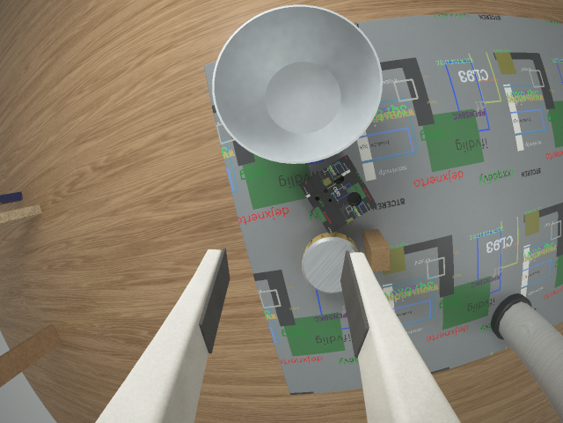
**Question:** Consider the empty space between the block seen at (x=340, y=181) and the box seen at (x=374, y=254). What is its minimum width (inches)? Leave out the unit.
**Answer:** 1.1

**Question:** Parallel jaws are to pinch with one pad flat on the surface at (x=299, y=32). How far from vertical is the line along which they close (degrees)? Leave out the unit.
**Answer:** 65

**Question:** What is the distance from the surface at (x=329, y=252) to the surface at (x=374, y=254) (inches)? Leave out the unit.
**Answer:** 3.0

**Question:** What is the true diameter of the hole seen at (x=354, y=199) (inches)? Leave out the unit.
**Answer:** 0.7

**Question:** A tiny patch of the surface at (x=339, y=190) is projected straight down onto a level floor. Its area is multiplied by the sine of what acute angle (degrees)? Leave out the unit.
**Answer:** 90

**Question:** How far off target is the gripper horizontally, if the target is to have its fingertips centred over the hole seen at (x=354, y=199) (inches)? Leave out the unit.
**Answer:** 2.0

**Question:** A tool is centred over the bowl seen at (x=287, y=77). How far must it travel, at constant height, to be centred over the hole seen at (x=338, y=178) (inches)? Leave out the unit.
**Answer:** 4.9

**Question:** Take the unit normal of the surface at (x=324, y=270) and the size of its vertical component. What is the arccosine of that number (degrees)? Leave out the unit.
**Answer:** 0

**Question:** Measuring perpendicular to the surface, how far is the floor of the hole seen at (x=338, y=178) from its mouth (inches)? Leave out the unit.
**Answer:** 0.6

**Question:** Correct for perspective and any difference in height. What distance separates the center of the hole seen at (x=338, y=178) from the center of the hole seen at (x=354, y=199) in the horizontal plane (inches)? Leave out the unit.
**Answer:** 1.3

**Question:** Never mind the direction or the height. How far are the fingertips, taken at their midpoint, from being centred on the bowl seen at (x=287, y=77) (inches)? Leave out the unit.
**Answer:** 5.4

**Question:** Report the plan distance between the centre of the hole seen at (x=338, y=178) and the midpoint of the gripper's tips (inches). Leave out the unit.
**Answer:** 1.4

